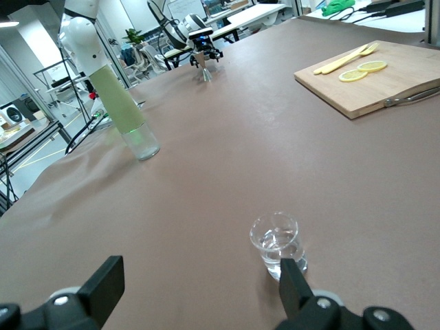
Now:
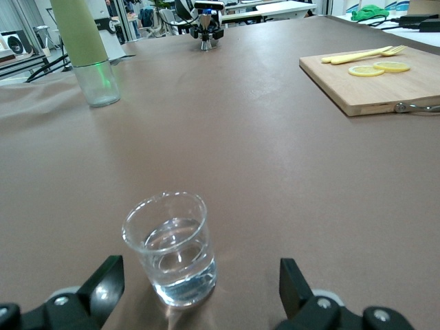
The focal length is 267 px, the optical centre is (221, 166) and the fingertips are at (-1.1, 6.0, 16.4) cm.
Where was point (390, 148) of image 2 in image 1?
[389, 138]
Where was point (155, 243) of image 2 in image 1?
[267, 243]
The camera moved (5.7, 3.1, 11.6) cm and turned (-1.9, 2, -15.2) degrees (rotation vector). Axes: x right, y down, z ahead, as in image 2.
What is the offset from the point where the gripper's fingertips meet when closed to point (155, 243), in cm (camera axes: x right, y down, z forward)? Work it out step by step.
Same point in image 1: (267, 243)
Lens distortion: small
Corrected for the turn = (267, 243) rotated by (1.9, -2, 15.2) degrees = (237, 241)
Shift in x = 237 - 155 = 82 px
Pixels from centre = 237 - 221 = 16 px
Depth = (focal length * move right - pixels from centre * move ahead) / shift = (267 * 5.7 - 16 * 11.6) / 82 = (1521.9 - 185.6) / 82 = 1336.3 / 82 = 16.3 cm
Right of the camera = (x - centre x) * depth / focal length = (155 - 221) * 16.3 / 267 = -4.0 cm
Down from the camera = (y - centre y) * depth / focal length = (243 - 166) * 16.3 / 267 = 4.7 cm
From the fingertips = (right, down, depth) - fingertips = (-4.0, 4.7, 16.3) - (-1.1, 6.0, 16.4) = (-2.9, -1.3, -0.1) cm
Between the fingers? maybe
